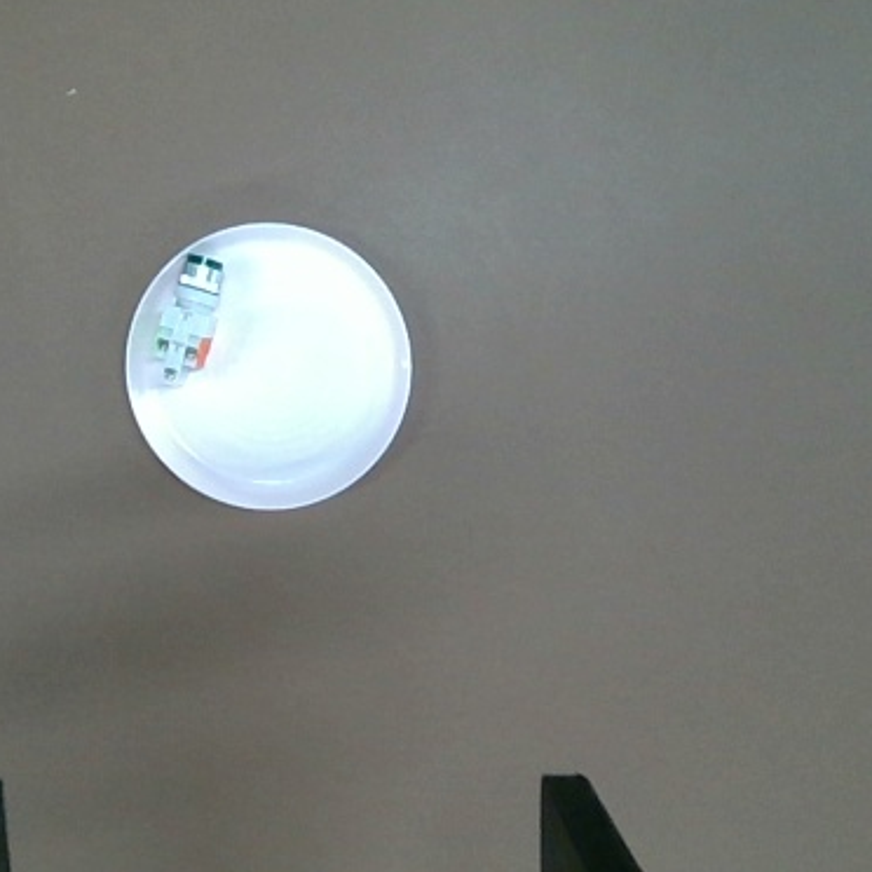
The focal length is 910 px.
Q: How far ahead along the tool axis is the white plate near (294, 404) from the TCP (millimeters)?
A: 445 mm
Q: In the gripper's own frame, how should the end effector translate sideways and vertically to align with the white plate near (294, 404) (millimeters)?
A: 11 mm to the left, then 49 mm up
